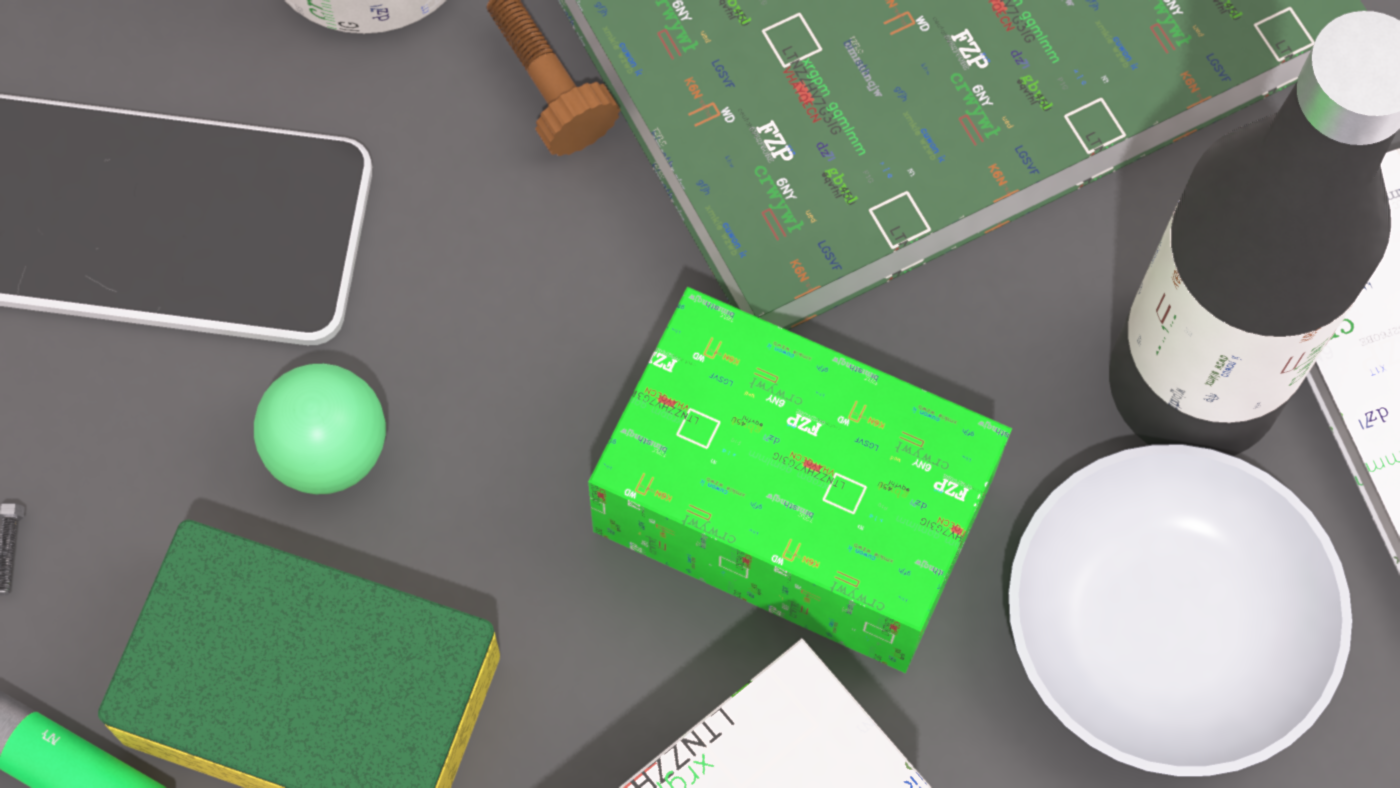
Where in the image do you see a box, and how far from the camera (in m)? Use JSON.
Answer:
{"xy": [795, 478], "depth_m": 0.799}

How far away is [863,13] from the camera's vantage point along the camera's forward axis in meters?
0.89

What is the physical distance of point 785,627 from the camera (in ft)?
2.75

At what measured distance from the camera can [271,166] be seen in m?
0.89

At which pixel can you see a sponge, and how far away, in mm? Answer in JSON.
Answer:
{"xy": [296, 672], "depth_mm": 795}

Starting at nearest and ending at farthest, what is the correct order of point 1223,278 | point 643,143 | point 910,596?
point 1223,278 < point 910,596 < point 643,143

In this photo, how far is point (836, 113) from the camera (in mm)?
874

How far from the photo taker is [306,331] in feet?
2.84

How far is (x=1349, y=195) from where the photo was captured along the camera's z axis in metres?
0.69

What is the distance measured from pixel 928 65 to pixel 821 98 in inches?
1.55

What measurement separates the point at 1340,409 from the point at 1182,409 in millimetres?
65

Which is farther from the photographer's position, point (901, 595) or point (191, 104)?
point (191, 104)

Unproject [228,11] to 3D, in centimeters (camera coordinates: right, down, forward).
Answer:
(-16.9, -13.7, 91.6)

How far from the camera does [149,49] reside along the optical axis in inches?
35.82

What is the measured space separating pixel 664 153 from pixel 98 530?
0.747 feet

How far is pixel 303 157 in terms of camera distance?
2.910 ft

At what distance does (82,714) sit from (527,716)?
0.473 ft

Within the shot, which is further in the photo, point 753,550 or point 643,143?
point 643,143

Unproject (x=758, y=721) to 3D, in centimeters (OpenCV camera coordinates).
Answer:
(1.7, 9.6, 74.7)
